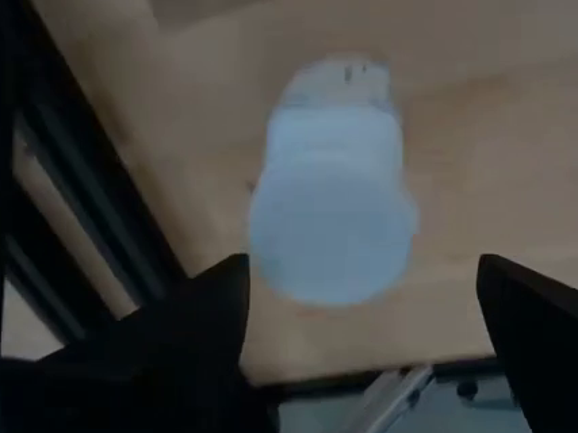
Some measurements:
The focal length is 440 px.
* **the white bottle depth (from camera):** 10.1 centimetres.
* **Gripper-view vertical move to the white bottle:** Up.
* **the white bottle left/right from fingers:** Left: 0.9 centimetres.
